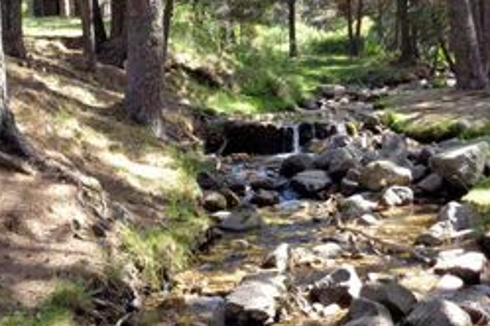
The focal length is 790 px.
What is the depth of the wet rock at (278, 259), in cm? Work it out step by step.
Edge pixels: (282, 242), (282, 272)
True size: about 32.2 cm
Apparent size = 272 - 242 = 30 px
Distance = focal length * true size / apparent size = 790 * 32.2 / 30 = 847.9 cm
